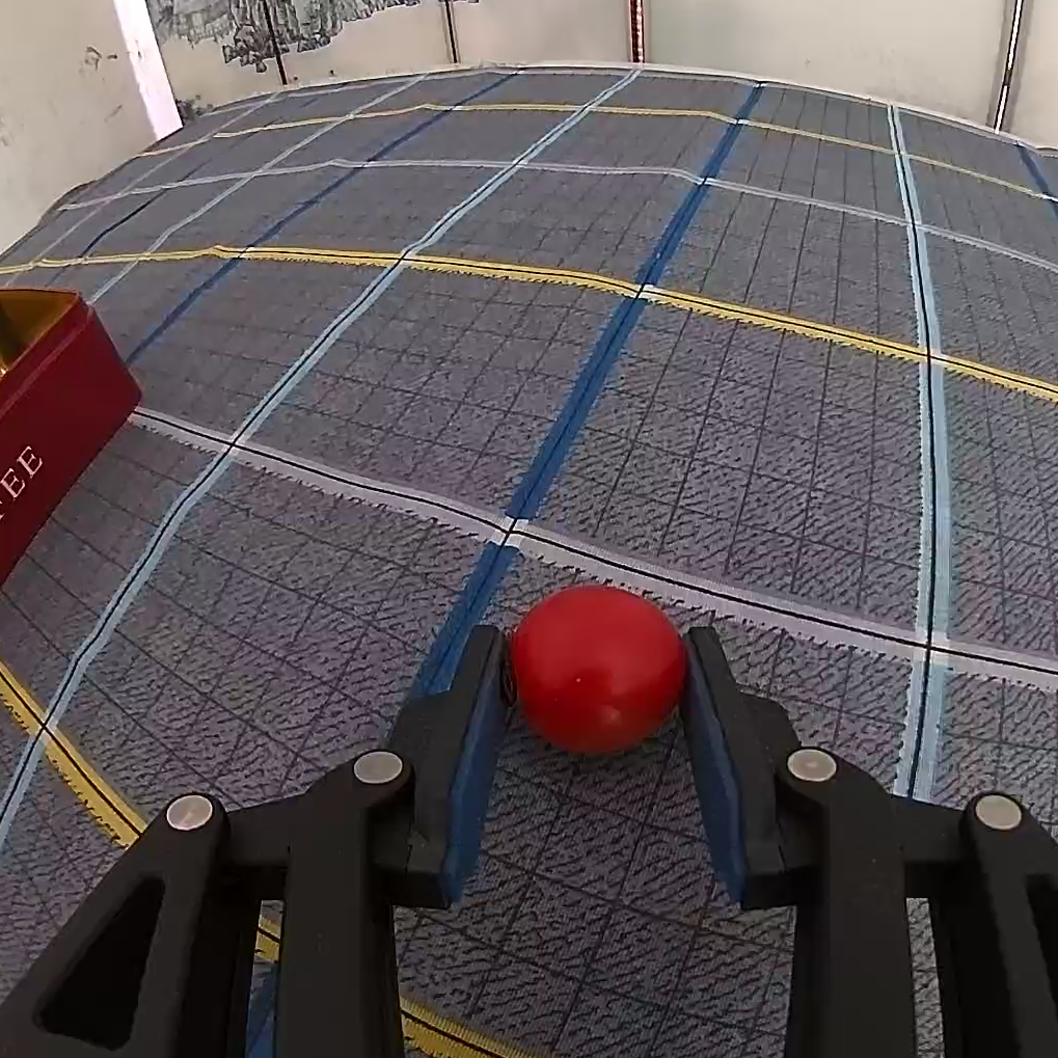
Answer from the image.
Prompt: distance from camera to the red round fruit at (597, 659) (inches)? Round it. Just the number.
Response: 4

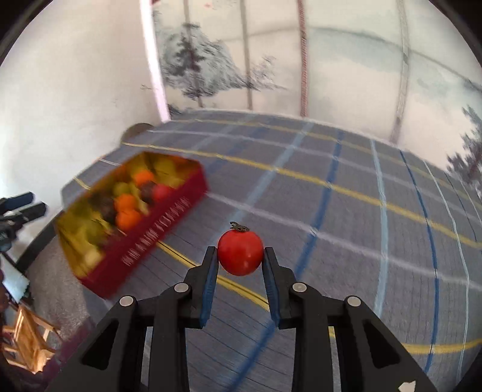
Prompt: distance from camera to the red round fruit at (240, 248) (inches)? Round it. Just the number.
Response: 4

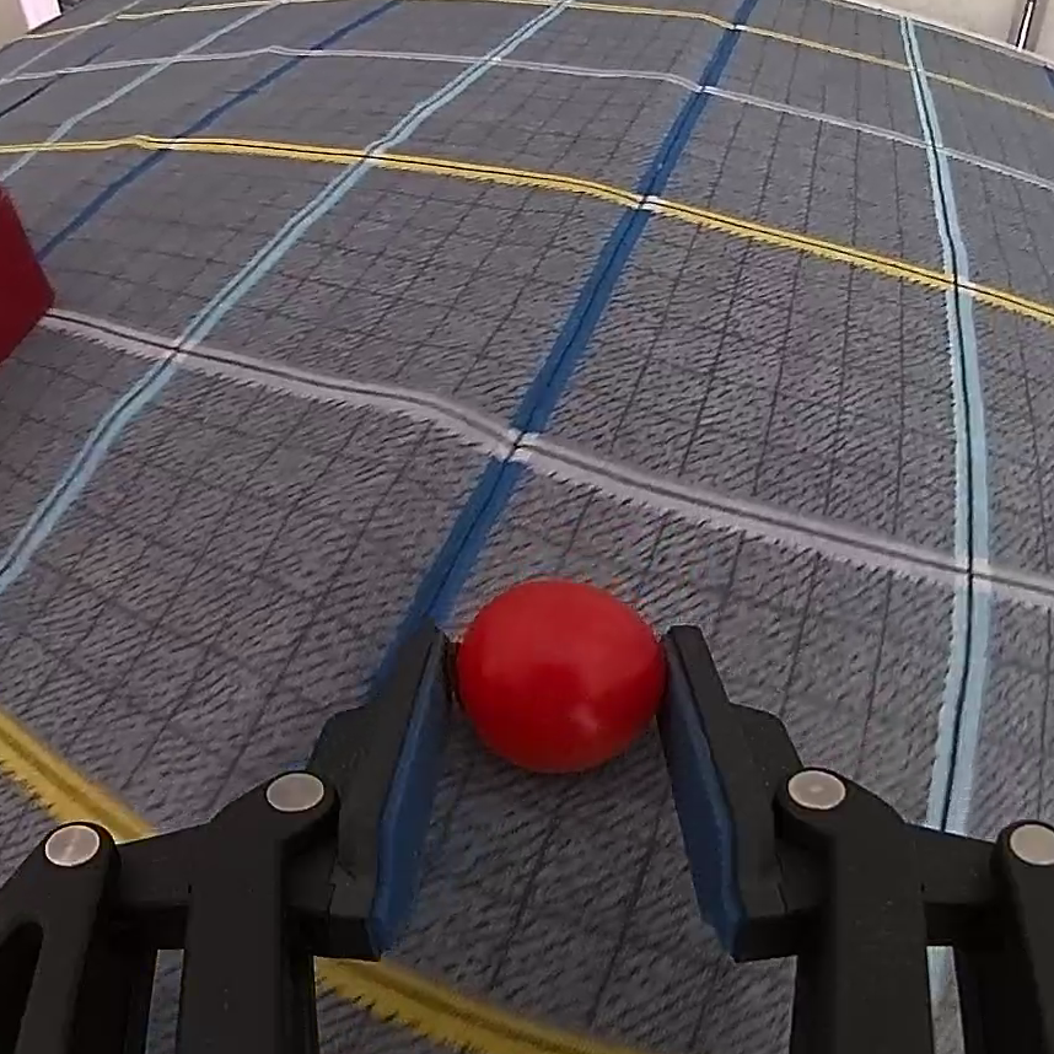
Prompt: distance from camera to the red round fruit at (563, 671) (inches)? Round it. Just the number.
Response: 4

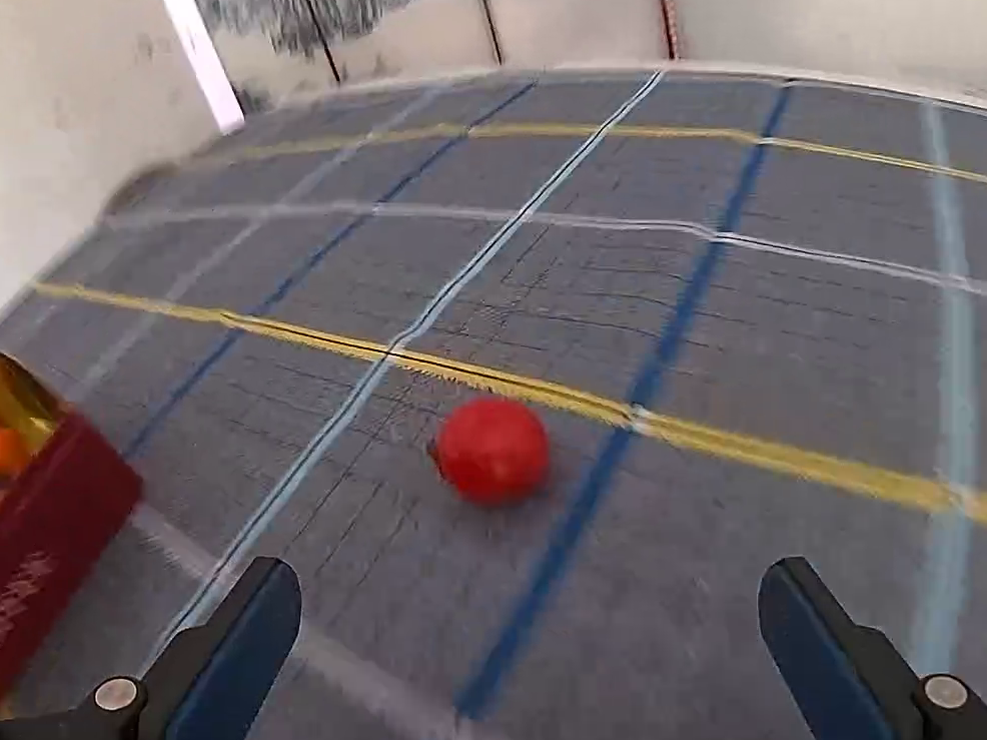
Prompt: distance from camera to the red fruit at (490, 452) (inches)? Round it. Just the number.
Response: 7

